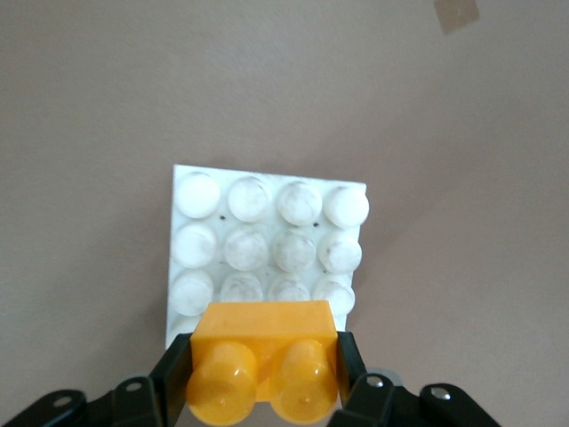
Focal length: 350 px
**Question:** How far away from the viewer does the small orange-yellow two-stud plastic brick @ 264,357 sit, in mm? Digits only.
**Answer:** 142

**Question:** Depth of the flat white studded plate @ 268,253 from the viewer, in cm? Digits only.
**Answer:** 23.0

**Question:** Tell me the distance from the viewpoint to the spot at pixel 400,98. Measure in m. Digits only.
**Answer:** 0.237

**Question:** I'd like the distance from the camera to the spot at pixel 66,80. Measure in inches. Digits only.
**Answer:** 7.9

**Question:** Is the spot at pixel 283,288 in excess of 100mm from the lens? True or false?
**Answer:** True

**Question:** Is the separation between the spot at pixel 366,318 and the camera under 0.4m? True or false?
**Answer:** True

